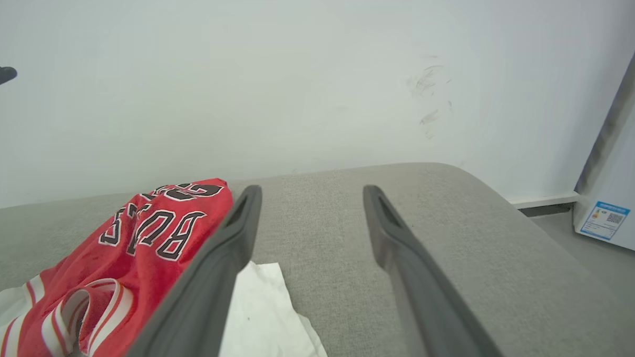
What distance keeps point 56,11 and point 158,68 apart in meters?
0.218

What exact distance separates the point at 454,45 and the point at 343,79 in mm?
252

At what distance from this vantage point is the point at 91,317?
0.211 meters

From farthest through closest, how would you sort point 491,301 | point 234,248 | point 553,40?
point 553,40 → point 491,301 → point 234,248

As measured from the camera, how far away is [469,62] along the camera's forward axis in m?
0.582

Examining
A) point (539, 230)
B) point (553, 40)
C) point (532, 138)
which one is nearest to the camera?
point (539, 230)

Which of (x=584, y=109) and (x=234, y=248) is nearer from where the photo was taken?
(x=234, y=248)

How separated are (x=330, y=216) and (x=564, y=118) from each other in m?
0.739

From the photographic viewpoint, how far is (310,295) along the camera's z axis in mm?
251

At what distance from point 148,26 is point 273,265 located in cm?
55.0

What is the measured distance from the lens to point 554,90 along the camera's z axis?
0.628 metres

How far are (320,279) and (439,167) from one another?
33.8 cm

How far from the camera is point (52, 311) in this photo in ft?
0.667

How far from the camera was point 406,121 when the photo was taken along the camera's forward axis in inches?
25.07

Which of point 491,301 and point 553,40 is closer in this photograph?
point 491,301

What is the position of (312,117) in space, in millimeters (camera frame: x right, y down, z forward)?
(-13, -147, 613)

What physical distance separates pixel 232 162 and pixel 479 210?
541 millimetres

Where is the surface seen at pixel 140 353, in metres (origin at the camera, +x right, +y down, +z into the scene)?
(-0.036, 0.036, 0.049)

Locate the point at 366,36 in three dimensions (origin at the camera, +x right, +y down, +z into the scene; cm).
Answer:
(10.4, -30.2, 54.1)

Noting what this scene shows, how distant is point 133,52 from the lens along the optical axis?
516mm

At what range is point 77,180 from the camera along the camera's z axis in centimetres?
64.5

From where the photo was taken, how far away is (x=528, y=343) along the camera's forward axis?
20.5 centimetres

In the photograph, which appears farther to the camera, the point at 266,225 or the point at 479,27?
the point at 479,27
